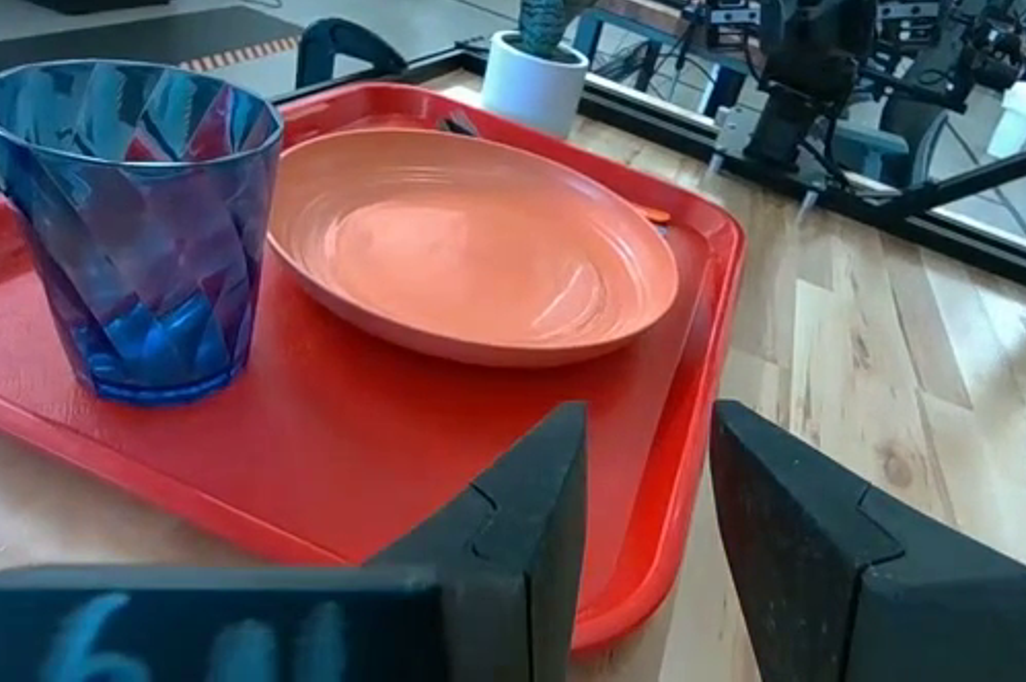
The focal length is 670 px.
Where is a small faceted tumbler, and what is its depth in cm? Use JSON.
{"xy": [132, 146], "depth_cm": 26.0}
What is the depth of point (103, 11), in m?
2.883
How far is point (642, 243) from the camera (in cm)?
45.2
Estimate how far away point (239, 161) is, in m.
0.224
